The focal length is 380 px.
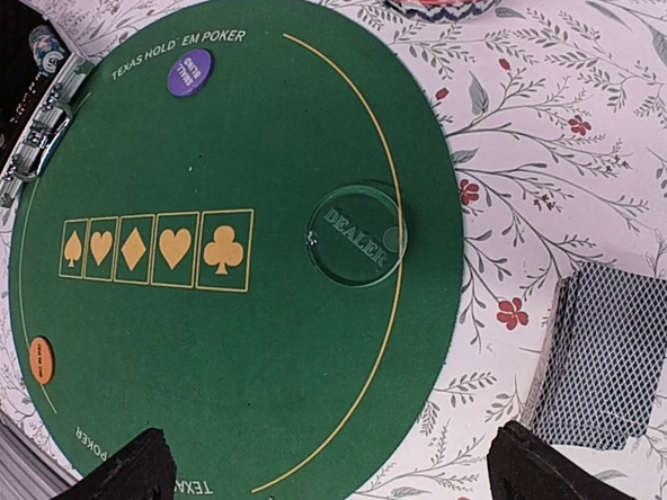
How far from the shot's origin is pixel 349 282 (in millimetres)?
223

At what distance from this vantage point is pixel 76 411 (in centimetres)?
28.5

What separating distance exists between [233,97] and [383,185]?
0.14 m

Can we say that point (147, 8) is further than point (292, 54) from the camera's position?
Yes

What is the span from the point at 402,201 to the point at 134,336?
8.89 inches

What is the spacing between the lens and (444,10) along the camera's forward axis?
18.5 centimetres

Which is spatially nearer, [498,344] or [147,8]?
[498,344]

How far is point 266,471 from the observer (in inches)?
8.92

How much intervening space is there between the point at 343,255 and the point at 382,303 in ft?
0.12

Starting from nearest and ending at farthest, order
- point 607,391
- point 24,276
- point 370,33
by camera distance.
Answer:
point 607,391 < point 370,33 < point 24,276

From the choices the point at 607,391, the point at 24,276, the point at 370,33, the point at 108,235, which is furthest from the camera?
the point at 24,276

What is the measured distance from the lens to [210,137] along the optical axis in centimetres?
27.3

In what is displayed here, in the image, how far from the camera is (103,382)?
0.28m

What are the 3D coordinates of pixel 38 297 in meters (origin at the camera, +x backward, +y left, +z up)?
(-0.320, 0.310, -0.049)

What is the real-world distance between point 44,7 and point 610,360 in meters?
0.88

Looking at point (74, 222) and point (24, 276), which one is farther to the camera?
point (24, 276)

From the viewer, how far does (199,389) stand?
0.25 meters

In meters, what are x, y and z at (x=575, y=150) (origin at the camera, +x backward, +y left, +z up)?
(-0.199, -0.148, 0.062)

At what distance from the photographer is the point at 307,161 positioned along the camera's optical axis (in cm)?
24.7

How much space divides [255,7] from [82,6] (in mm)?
347

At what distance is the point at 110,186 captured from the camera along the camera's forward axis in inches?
11.89

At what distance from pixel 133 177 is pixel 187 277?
109 mm

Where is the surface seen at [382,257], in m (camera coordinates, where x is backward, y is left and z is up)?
(-0.218, -0.028, -0.004)
